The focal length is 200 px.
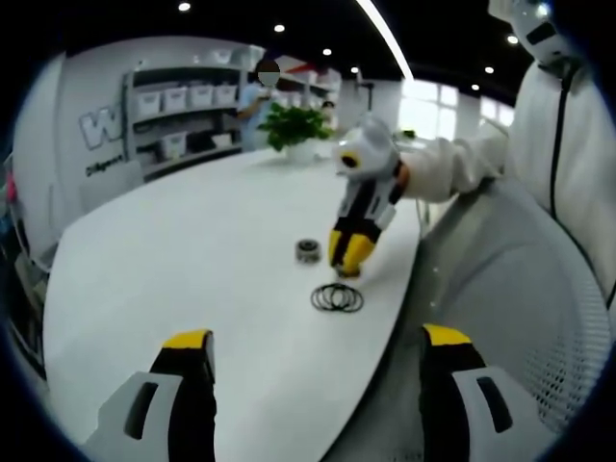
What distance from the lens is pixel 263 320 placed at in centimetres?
22.5

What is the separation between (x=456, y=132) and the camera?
342.3cm

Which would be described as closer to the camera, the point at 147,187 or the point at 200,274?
the point at 200,274

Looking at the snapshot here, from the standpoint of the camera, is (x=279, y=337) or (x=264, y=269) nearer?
(x=279, y=337)

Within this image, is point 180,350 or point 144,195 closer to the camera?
point 180,350

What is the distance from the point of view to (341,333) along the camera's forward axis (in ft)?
0.702

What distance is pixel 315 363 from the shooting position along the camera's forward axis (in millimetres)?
181

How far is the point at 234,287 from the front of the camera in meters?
0.268

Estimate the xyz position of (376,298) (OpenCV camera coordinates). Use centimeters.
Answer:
(8.6, 8.3, 25.9)

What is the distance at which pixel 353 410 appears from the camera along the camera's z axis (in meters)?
0.137

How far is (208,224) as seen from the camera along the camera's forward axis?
0.420 m

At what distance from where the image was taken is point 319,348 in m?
0.196

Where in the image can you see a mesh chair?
[521, 289]

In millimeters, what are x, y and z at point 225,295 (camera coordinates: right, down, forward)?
(-119, 79, 254)

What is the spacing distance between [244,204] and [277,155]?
0.770m

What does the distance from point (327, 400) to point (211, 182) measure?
2.586ft

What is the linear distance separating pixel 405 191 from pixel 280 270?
21.9 centimetres

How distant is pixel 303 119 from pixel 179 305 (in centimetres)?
84.4
